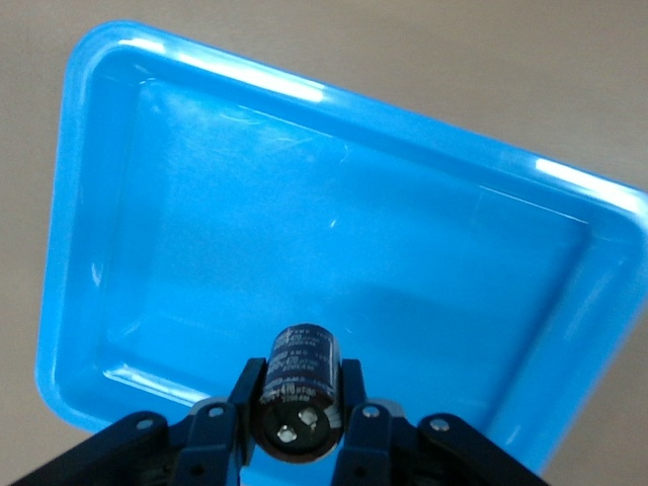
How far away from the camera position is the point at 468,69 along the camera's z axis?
0.214 m

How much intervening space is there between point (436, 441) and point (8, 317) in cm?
32.2

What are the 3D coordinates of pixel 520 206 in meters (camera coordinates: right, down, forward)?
(0.114, -0.024, 0.229)

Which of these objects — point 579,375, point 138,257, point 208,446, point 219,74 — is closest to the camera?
point 208,446

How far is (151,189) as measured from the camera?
0.249 m

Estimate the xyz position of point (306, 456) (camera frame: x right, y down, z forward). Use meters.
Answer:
(-0.007, 0.069, 0.128)

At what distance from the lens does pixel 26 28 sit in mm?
230

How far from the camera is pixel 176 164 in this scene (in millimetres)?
243

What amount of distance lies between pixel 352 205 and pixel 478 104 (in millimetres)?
90

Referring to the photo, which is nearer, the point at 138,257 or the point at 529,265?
the point at 529,265

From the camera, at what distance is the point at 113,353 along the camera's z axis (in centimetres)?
28.6

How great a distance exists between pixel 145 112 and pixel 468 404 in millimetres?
283

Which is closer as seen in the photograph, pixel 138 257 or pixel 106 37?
pixel 106 37

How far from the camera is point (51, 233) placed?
0.781ft

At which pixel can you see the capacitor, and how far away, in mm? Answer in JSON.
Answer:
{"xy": [299, 390], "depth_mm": 125}

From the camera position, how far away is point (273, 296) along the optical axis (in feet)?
0.854

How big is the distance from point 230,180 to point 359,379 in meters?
0.151

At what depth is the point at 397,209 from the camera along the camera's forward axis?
237 mm
